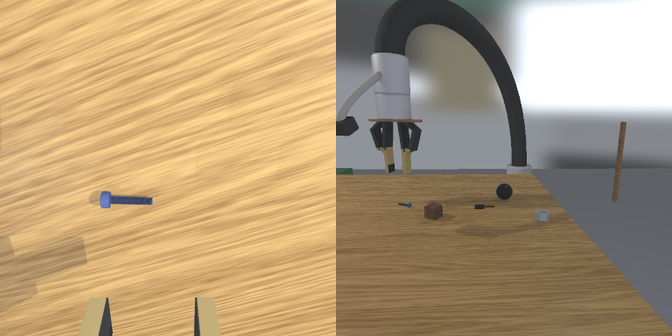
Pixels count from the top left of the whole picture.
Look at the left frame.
Now determine: pixel (189, 24) or the bolt at (117, 200), which is farther from the camera?

Of pixel (189, 24) and the bolt at (117, 200), the one sitting further away is the bolt at (117, 200).

For my depth test, please say which of pixel (146, 259) and pixel (6, 77) is the farther object.

Between pixel (146, 259) and pixel (6, 77), the object deeper in the scene is pixel (146, 259).

Measure pixel (6, 77) to pixel (189, 24), straight line. [centimeters]

Straight-line distance, pixel (6, 77) to pixel (189, 24): 9.3 cm.

Which would the camera see as farther away: pixel (12, 324) or pixel (260, 111)?

Comparing pixel (12, 324) with pixel (260, 111), the object at greater depth is pixel (12, 324).

Estimate the camera's range to pixel (6, 207). [centimeters]

Pixel (6, 207) lies at roughly 19.7 cm from the camera.

